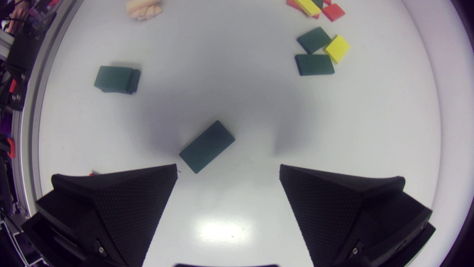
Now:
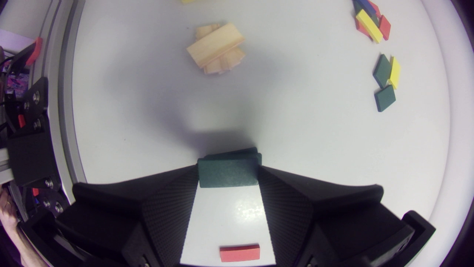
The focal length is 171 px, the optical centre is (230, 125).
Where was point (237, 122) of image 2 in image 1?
[136, 52]
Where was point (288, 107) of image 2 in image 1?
[177, 46]
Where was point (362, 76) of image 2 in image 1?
[279, 37]
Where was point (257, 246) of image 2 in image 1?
hidden
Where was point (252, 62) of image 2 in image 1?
[165, 15]
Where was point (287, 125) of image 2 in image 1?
[171, 59]
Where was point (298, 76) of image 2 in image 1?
[197, 25]
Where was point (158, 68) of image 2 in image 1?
[113, 18]
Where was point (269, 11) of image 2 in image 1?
out of view
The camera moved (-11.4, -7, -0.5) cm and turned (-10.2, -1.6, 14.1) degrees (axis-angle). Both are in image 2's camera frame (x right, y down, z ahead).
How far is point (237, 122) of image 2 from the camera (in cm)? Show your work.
Match in image 1: (136, 52)
Lens distortion: too large to triangulate
Estimated depth ≈ 13.5 cm
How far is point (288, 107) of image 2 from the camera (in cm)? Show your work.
Match in image 1: (177, 46)
Lens distortion: too large to triangulate
Estimated depth ≈ 13.5 cm
